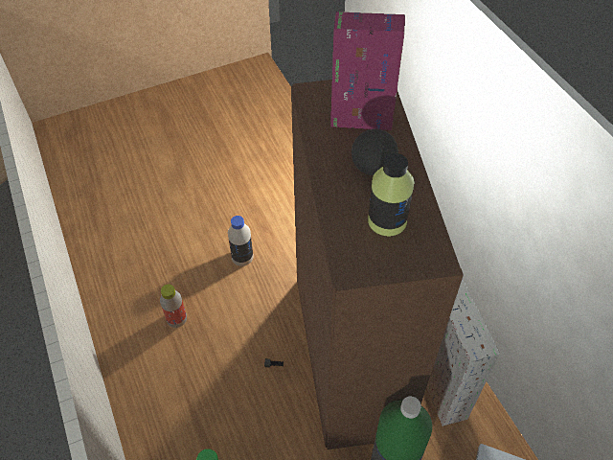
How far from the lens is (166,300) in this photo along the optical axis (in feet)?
4.663

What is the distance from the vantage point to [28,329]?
256.1 centimetres

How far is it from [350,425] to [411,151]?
1.776 feet

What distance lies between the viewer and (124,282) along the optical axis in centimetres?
157.2

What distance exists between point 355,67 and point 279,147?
35.63 inches

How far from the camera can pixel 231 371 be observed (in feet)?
4.701

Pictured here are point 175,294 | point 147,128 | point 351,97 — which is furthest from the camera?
point 147,128

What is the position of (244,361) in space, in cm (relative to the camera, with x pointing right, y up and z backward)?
(-13.5, -28.7, -144.6)

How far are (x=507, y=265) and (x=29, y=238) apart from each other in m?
1.160

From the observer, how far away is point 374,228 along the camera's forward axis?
0.913 m

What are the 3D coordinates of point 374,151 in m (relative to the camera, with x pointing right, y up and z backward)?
(0.095, 0.108, -0.930)

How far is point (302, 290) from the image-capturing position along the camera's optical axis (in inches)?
56.48

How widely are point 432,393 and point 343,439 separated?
21.5 cm

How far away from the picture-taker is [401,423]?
1.078 meters

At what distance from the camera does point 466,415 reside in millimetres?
1347

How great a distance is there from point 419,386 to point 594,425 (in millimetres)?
701

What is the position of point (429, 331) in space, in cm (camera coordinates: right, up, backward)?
(18.0, -14.8, -98.6)

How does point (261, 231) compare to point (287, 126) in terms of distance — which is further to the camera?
point (287, 126)

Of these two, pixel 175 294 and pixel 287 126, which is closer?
pixel 175 294

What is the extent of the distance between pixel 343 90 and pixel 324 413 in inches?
24.12

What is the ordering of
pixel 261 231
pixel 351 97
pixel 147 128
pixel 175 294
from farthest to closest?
pixel 147 128 → pixel 261 231 → pixel 175 294 → pixel 351 97

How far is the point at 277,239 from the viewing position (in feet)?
5.406

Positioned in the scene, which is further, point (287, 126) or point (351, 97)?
point (287, 126)
